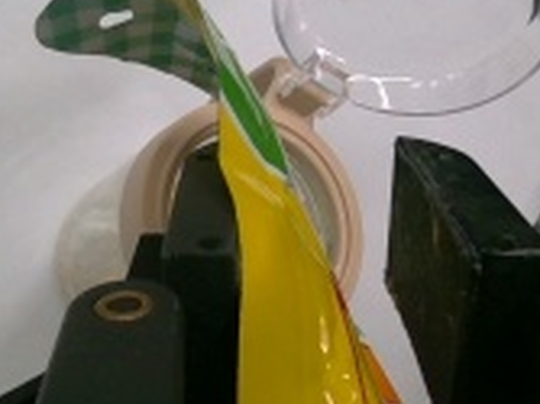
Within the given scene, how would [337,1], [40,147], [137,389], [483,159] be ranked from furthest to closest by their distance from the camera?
[483,159]
[40,147]
[337,1]
[137,389]

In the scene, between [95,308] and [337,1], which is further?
[337,1]

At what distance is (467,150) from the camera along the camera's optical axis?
40.9cm

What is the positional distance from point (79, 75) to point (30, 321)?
10.5cm

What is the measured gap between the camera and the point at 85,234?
11.13 inches

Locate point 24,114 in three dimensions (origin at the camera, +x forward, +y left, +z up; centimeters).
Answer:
(28.0, 9.9, 3.5)

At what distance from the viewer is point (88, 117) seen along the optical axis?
294 mm

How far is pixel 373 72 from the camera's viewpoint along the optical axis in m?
0.225

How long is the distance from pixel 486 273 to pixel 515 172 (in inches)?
14.64

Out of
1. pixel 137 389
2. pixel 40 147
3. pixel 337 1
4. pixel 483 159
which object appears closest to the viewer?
pixel 137 389

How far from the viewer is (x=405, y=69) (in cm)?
22.3

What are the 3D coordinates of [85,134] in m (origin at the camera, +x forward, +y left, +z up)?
(0.292, 0.077, 0.029)

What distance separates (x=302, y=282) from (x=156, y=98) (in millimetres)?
240

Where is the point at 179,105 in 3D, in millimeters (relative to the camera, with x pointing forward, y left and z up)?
(319, 41, 44)

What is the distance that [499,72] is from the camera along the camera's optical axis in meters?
0.213

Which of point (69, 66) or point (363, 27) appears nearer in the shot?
point (363, 27)

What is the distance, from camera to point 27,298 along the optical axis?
265 millimetres

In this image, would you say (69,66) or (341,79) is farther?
(69,66)

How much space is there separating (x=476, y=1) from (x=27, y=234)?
183mm

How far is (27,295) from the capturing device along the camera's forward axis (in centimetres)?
26.6

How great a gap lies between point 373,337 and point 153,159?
184 millimetres

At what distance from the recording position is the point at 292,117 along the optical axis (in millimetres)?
234

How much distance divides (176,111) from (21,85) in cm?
6.9
